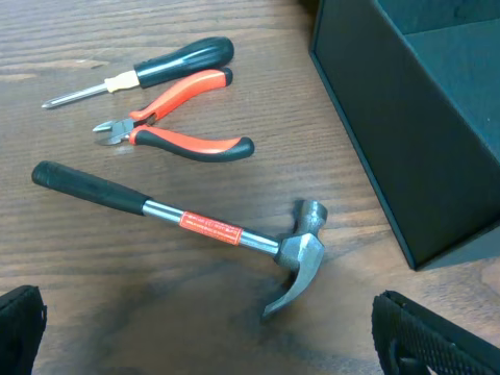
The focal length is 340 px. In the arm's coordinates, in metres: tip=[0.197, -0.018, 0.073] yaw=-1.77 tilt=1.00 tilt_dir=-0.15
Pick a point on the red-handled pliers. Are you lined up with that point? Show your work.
Red-handled pliers: at (131, 129)
Going straight down, the gripper lands at: (220, 342)
Gap right in the picture ≈ -0.058 m
Gap up in the picture ≈ 0.131 m
Picture right, in the arm's axes = (cos(yaw), sin(yaw)) = (cos(-1.77), sin(-1.77)) = (-0.198, -0.980)
Picture up, in the arm's axes = (-sin(yaw), cos(yaw)) = (0.980, -0.198)
Move = gap right · picture right + gap up · picture up = -0.058 · (-0.198, -0.980) + 0.131 · (0.980, -0.198) = (0.140, 0.031) m
Goal = tip + move = (0.197, -0.018) + (0.140, 0.031) = (0.337, 0.013) m
Distance to move = √(0.140² + 0.031²) = 0.143 m
Lined up (within 0.02 m)? 0.143 ≥ 0.02, so no
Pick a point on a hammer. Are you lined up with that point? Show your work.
Hammer: at (296, 251)
Going straight down, the gripper lands at: (220, 342)
Gap right in the picture ≈ 0.040 m
Gap up in the picture ≈ 0.041 m
Picture right, in the arm's axes = (cos(yaw), sin(yaw)) = (cos(-1.77), sin(-1.77)) = (-0.198, -0.980)
Picture up, in the arm's axes = (-sin(yaw), cos(yaw)) = (0.980, -0.198)
Move = gap right · picture right + gap up · picture up = 0.040 · (-0.198, -0.980) + 0.041 · (0.980, -0.198) = (0.032, -0.047) m
Goal = tip + move = (0.197, -0.018) + (0.032, -0.047) = (0.229, -0.065) m
Distance to move = √(0.032² + (-0.047)²) = 0.057 m
Lined up (within 0.02 m)? 0.057 ≥ 0.02, so no
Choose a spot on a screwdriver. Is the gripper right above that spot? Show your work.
Screwdriver: at (205, 53)
Going straight down, the gripper lands at: (220, 342)
Gap right in the picture ≈ -0.008 m
Gap up in the picture ≈ 0.194 m
Picture right, in the arm's axes = (cos(yaw), sin(yaw)) = (cos(-1.77), sin(-1.77)) = (-0.198, -0.980)
Picture up, in the arm's axes = (-sin(yaw), cos(yaw)) = (0.980, -0.198)
Move = gap right · picture right + gap up · picture up = -0.008 · (-0.198, -0.980) + 0.194 · (0.980, -0.198) = (0.192, -0.031) m
Goal = tip + move = (0.197, -0.018) + (0.192, -0.031) = (0.389, -0.049) m
Distance to move = √(0.192² + (-0.031)²) = 0.194 m
Lined up (within 0.02 m)? 0.194 ≥ 0.02, so no
